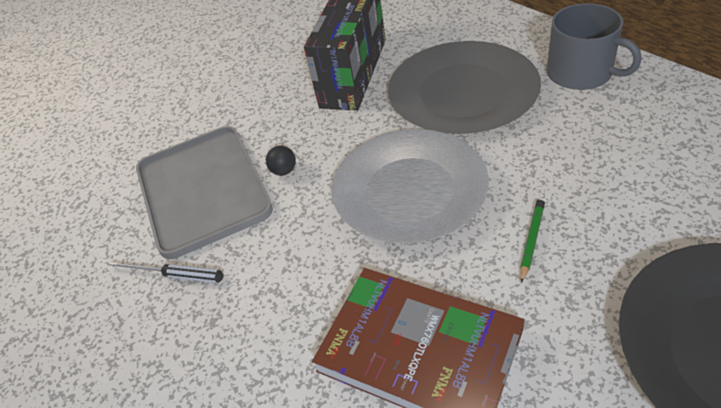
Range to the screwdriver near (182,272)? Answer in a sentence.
The screwdriver near (182,272) sits 26.2 inches from the camera.
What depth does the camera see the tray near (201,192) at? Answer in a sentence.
From the lens, the tray near (201,192) is about 30.1 inches away.
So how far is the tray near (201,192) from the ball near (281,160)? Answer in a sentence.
In the real scene, the tray near (201,192) and the ball near (281,160) are separated by 4.7 inches, point to point.
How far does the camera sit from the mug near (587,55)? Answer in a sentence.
The z-distance from the camera to the mug near (587,55) is 29.8 inches.
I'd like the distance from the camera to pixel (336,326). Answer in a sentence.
The depth at pixel (336,326) is 22.8 inches.
